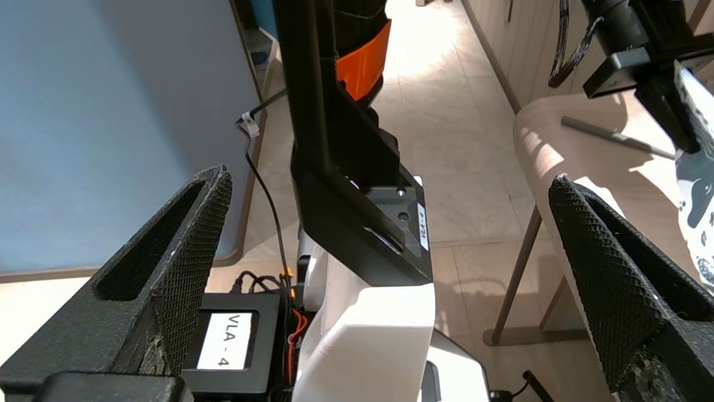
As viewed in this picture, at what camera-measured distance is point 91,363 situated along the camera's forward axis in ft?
0.199

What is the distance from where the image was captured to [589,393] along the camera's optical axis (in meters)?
1.040

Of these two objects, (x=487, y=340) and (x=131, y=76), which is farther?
(x=487, y=340)

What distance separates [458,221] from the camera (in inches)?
57.47

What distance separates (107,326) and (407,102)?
2032 millimetres

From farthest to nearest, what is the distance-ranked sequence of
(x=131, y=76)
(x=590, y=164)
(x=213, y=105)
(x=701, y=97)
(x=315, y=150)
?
(x=213, y=105)
(x=131, y=76)
(x=590, y=164)
(x=701, y=97)
(x=315, y=150)

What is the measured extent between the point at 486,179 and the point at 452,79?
0.743 metres

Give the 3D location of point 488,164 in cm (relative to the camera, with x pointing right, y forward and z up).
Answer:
(50.8, 163.8, 14.4)

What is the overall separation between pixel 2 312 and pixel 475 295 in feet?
4.970

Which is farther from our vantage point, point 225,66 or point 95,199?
point 225,66

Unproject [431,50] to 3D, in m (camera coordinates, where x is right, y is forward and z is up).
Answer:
(0.413, 2.345, 0.846)

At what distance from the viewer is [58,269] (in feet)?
4.561

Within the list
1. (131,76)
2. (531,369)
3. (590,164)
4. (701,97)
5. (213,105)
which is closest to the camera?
(701,97)

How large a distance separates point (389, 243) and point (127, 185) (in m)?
1.051

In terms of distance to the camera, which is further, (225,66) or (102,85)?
(225,66)

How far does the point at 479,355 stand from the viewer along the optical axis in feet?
3.732

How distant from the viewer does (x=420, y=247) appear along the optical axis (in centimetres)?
29.9

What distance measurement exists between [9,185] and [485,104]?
68.73 inches

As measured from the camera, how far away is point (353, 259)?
27.2 cm

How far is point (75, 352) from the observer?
0.062 m

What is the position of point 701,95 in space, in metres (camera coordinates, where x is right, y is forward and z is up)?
(0.282, 0.342, 0.087)

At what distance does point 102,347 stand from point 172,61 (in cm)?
113.7

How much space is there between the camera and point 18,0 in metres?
0.723
